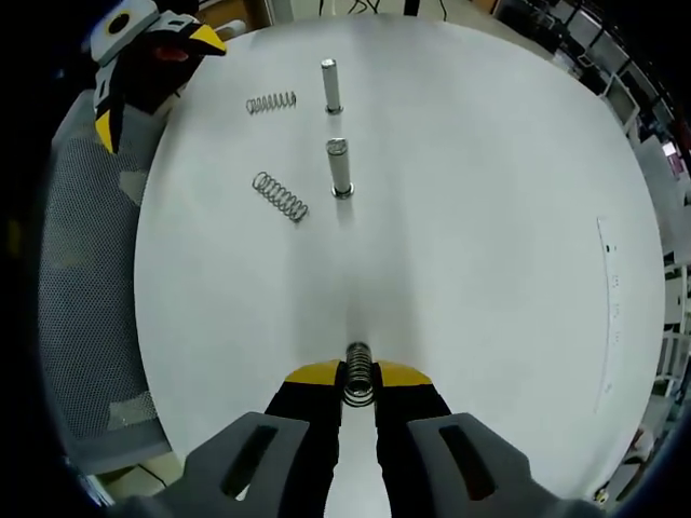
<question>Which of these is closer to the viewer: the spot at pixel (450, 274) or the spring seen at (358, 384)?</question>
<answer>It looks like the spring seen at (358, 384) is nearer.</answer>
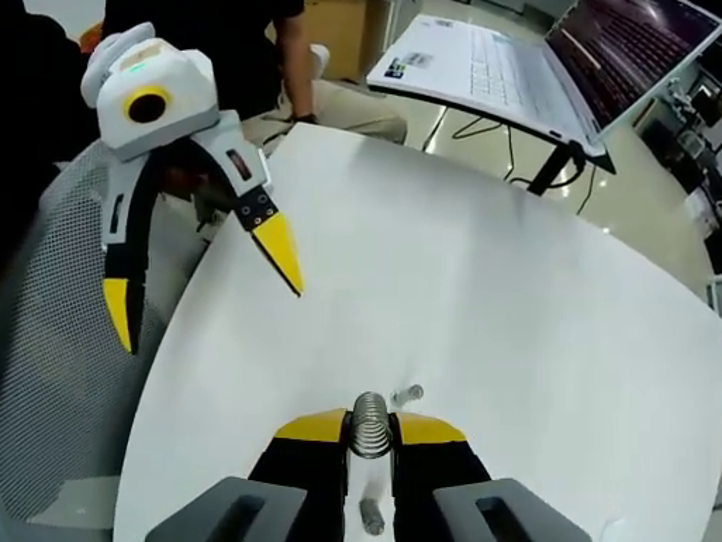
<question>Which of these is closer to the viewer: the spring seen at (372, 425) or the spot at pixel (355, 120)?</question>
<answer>It looks like the spring seen at (372, 425) is nearer.</answer>
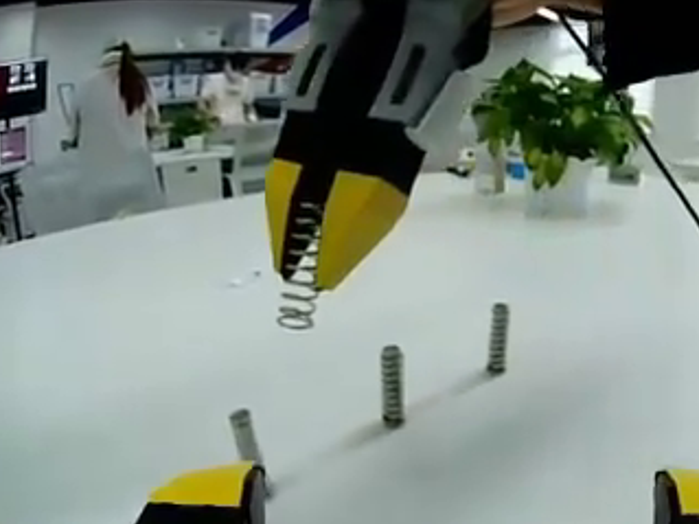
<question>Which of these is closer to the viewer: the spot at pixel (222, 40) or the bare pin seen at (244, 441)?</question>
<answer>It looks like the bare pin seen at (244, 441) is nearer.</answer>
